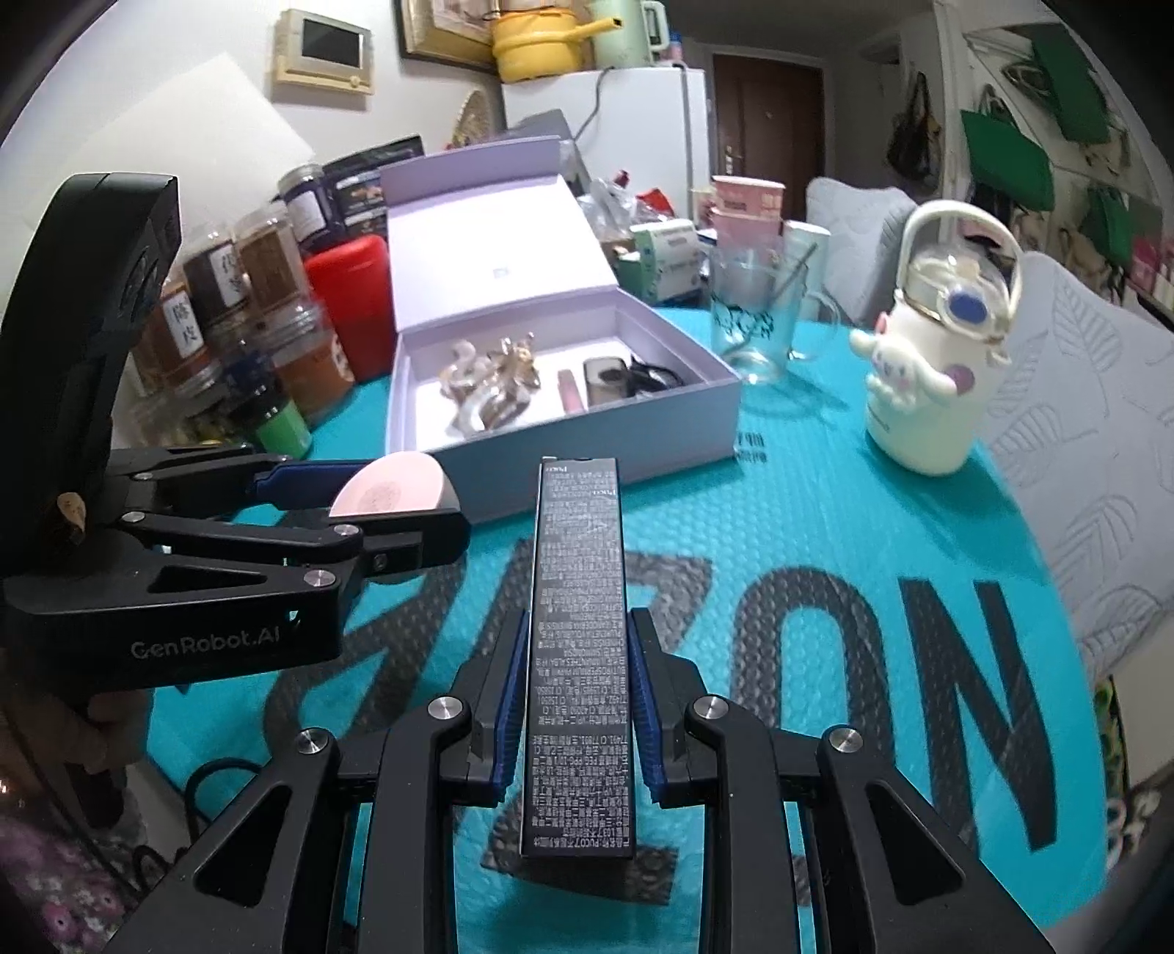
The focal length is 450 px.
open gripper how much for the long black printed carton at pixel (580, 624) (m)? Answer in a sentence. I'd say 0.024 m.
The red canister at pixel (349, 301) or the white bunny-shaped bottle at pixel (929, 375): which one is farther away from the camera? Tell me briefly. the red canister
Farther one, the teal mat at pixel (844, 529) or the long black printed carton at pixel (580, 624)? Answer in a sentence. The teal mat is deeper.
